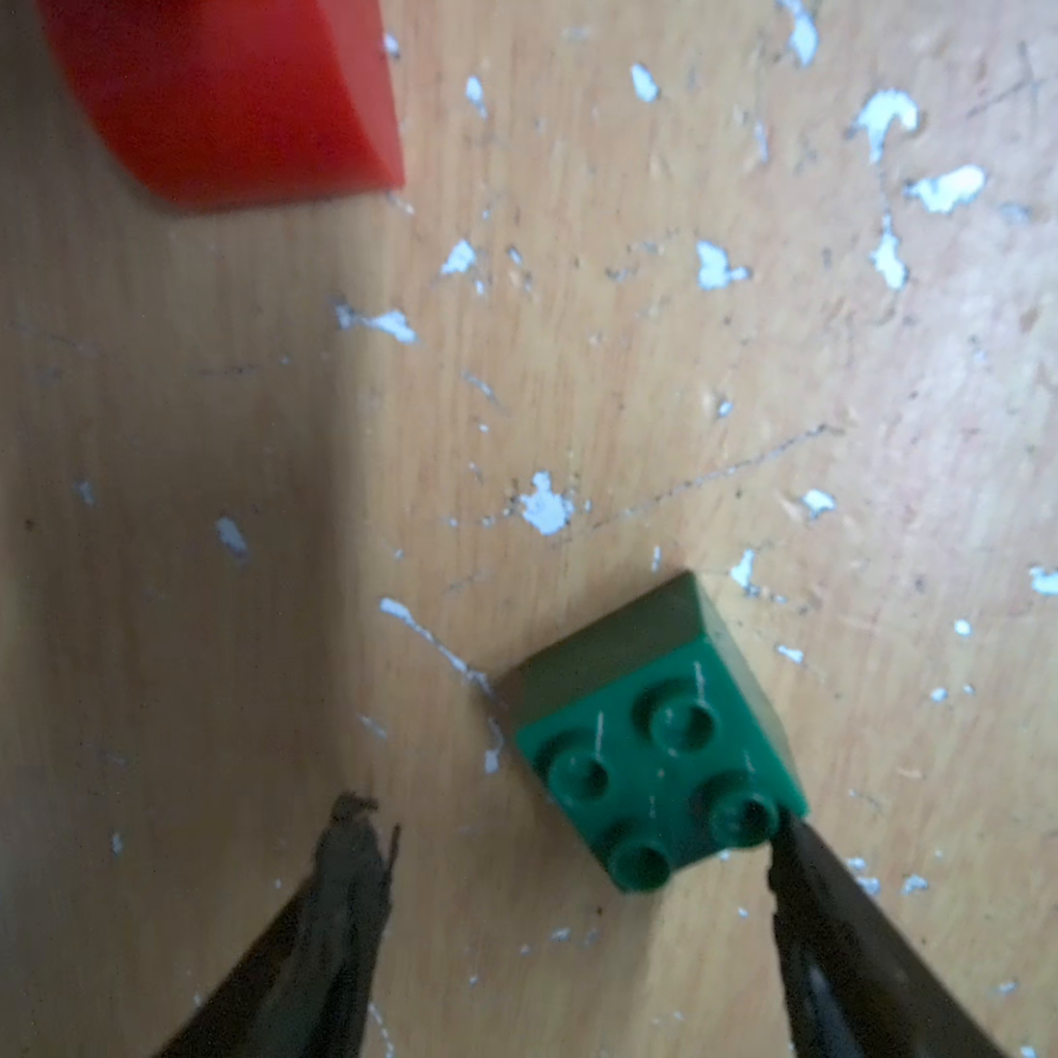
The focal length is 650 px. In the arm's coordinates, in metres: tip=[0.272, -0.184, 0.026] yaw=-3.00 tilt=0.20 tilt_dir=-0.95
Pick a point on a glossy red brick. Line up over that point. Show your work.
Glossy red brick: at (217, 73)
Spot straight below the gripper: (565, 837)
Gap right in the picture ≈ -0.036 m
Gap up in the picture ≈ 0.096 m
Picture right, in the arm's axes = (cos(yaw), sin(yaw)) = (cos(-3.00), sin(-3.00)) = (-0.990, -0.141)
Picture up, in the arm's axes = (-sin(yaw), cos(yaw)) = (0.141, -0.990)
Move = gap right * picture right + gap up * picture up = -0.036 * (-0.990, -0.141) + 0.096 * (0.141, -0.990) = (0.049, -0.090) m
Goal = tip + move = (0.272, -0.184) + (0.049, -0.090) = (0.321, -0.274) m
Length of the move = sqrt(0.049^2 + (-0.090)^2) = 0.102 m
Already lined up (within 0.02 m)? 0.102 >= 0.02, so no
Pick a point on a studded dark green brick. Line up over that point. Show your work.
Studded dark green brick: at (655, 762)
Spot straight below the gripper: (565, 837)
Gap right in the picture ≈ 0.013 m
Gap up in the picture ≈ 0.014 m
Picture right, in the arm's axes = (cos(yaw), sin(yaw)) = (cos(-3.00), sin(-3.00)) = (-0.990, -0.141)
Picture up, in the arm's axes = (-sin(yaw), cos(yaw)) = (0.141, -0.990)
Move = gap right * picture right + gap up * picture up = 0.013 * (-0.990, -0.141) + 0.014 * (0.141, -0.990) = (-0.011, -0.016) m
Goal = tip + move = (0.272, -0.184) + (-0.011, -0.016) = (0.261, -0.200) m
Length of the move = sqrt((-0.011)^2 + (-0.016)^2) = 0.019 m
Already lined up (within 0.02 m)? 0.019 < 0.02, so yes
